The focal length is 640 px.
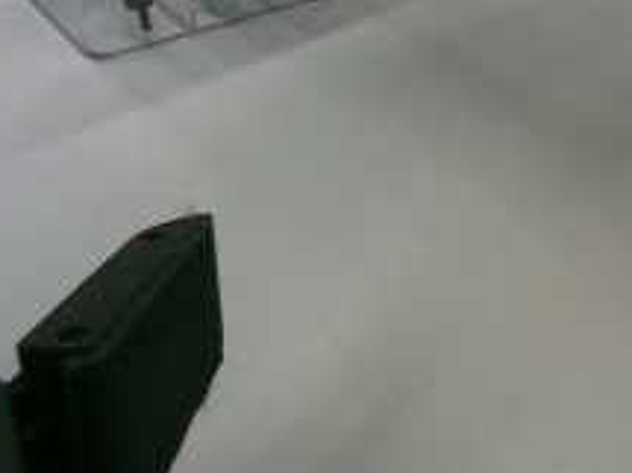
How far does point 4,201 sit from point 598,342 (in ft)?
0.597

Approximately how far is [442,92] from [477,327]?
0.385 ft

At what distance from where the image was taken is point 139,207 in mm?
202

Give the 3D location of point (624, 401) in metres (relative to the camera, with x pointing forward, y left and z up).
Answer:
(0.177, -0.089, -0.048)

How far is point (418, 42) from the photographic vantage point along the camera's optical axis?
0.949 ft

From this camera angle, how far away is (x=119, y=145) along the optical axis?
0.717 feet

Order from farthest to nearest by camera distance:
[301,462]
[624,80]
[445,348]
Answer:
1. [624,80]
2. [445,348]
3. [301,462]

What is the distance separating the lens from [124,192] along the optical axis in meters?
0.205

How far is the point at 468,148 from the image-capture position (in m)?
0.243

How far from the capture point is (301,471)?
0.155 m

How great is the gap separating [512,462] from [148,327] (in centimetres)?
12.0

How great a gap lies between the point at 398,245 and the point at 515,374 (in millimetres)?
55

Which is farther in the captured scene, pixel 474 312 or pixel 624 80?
pixel 624 80

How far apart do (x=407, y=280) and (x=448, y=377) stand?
0.034 metres

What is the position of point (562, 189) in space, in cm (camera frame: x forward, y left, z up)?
(23.5, -9.5, 1.8)

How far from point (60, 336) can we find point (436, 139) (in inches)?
7.65

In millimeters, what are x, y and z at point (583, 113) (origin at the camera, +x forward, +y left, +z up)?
(271, -120, 55)

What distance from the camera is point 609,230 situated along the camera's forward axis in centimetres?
22.4

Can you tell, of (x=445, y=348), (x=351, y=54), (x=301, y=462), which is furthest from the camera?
(x=351, y=54)

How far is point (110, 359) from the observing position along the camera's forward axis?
69 mm

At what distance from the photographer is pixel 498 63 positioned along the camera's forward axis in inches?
11.34

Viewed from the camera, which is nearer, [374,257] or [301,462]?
[301,462]

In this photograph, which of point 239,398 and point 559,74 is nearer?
point 239,398
